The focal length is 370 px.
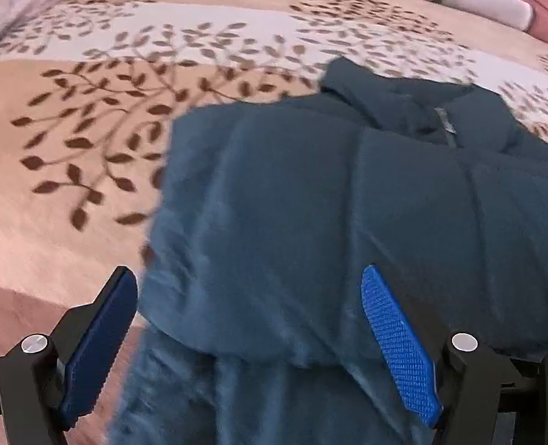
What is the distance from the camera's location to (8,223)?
238 millimetres

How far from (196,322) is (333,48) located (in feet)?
1.49

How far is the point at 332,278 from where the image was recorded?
0.631ft

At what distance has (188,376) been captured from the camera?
176 millimetres

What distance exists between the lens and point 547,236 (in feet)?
0.73

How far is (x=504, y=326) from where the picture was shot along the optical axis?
19.1 centimetres

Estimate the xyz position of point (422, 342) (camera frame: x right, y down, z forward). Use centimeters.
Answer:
(3.5, 2.9, 7.9)

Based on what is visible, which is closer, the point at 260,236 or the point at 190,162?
the point at 260,236

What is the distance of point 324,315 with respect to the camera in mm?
184

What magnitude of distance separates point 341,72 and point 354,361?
0.961ft

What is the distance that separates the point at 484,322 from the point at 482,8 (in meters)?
0.99

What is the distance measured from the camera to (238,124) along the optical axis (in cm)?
24.3

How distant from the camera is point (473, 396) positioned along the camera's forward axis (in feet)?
0.20

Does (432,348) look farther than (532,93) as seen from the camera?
No

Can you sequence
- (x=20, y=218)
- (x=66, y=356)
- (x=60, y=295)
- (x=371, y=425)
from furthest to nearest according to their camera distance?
(x=20, y=218) > (x=60, y=295) > (x=371, y=425) > (x=66, y=356)

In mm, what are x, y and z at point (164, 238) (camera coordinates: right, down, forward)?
(-61, 10, 202)

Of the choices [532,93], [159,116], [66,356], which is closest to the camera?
[66,356]

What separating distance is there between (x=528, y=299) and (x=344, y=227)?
0.456 ft

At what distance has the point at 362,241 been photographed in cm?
20.3

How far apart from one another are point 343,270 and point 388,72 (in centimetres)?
37.2

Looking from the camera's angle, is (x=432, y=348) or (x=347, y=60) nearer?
(x=432, y=348)

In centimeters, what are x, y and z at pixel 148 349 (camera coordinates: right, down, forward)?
(-6.6, 7.0, 18.2)

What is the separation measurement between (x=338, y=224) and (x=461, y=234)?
0.08 m
